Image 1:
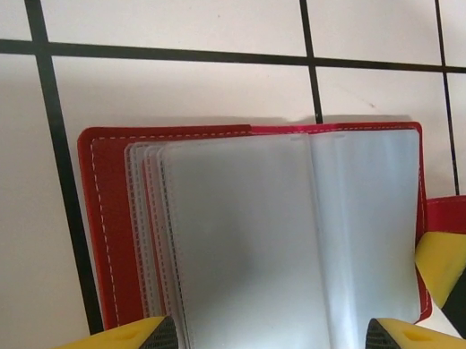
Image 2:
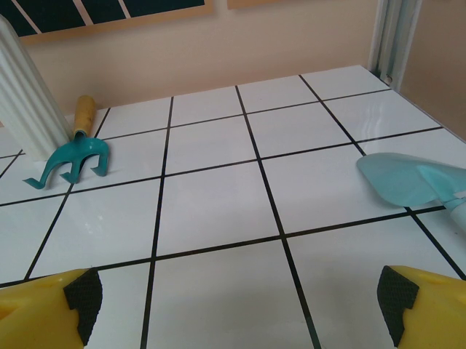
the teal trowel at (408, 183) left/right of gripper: right
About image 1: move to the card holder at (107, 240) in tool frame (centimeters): left by 5.0, up by 1.5, forward by 2.3
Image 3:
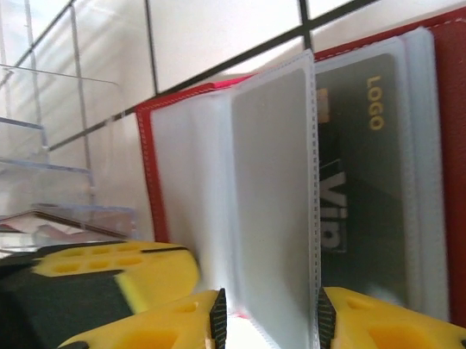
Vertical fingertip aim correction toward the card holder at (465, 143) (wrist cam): up
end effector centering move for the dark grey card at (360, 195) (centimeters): right by 2.7, up by 2.2
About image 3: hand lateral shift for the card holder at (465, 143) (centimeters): right by 5.1
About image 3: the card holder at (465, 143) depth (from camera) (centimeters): 9.0
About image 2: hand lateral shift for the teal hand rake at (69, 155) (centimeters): left by 19.6
